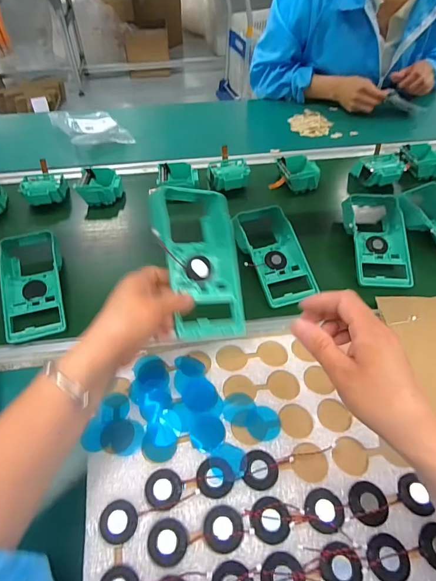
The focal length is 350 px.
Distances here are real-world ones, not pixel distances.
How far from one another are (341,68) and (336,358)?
97.2cm

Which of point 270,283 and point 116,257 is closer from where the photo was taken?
point 270,283

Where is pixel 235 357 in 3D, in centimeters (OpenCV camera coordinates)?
(2.0, 7.7, 39.3)

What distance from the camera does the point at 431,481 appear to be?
0.801 feet

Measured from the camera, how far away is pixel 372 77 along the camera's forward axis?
0.949 m

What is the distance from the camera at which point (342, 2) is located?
84.4cm

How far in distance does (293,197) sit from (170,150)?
1.012 meters

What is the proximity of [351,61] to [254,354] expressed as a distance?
908 millimetres

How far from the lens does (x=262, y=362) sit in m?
0.387

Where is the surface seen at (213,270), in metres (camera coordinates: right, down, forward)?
(-0.006, -0.023, 0.400)

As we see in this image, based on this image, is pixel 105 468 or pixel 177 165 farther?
pixel 177 165

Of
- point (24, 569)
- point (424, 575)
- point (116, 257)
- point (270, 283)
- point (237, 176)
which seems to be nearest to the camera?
point (24, 569)

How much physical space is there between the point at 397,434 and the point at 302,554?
134mm

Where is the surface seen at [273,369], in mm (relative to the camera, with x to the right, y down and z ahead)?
(61, 89, 384)

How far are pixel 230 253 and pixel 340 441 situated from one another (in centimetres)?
22.6

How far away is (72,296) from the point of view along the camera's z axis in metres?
0.533

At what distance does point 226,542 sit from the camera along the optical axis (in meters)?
0.282

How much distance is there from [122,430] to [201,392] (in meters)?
0.089

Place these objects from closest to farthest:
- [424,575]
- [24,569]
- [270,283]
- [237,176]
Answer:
1. [24,569]
2. [424,575]
3. [270,283]
4. [237,176]

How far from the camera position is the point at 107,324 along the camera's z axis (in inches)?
11.15

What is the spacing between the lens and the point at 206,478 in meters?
0.310

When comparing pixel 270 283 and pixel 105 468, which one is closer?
pixel 105 468

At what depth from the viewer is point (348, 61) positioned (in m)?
0.937
